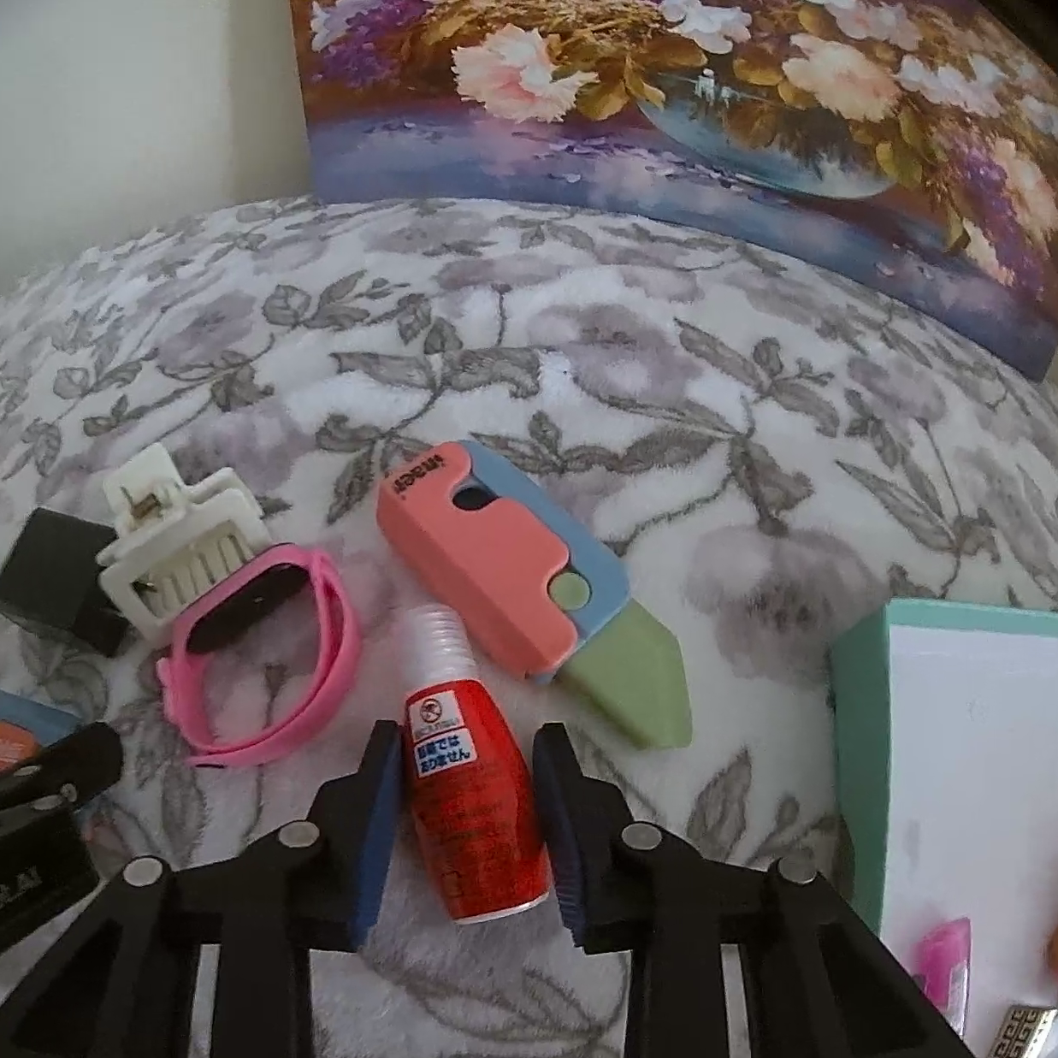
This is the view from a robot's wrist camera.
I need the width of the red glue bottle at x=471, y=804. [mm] 25mm
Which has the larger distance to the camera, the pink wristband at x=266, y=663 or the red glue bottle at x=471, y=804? the pink wristband
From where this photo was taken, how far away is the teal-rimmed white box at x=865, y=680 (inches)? 4.2in
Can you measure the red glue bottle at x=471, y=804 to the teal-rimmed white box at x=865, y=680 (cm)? 10.5cm
